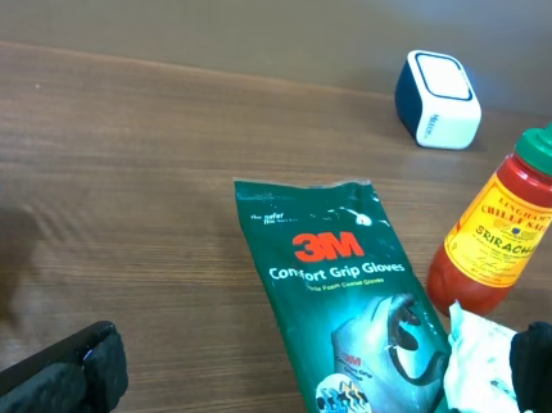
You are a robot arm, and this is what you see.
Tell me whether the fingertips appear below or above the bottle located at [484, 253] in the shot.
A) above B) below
B) below
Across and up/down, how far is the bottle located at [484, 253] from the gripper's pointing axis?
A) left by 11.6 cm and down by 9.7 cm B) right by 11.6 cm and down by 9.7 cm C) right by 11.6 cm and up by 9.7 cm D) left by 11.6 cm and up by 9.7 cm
B) right by 11.6 cm and down by 9.7 cm
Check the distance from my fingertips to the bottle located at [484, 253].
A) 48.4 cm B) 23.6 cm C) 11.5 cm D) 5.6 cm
B) 23.6 cm
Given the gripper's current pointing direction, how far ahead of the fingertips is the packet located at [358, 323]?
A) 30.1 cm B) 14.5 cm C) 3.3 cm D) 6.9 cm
B) 14.5 cm
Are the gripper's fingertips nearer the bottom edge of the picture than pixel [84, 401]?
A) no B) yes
A) no
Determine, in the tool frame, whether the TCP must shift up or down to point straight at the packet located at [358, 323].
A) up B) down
B) down
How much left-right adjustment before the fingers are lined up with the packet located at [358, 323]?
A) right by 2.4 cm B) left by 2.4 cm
A) right by 2.4 cm
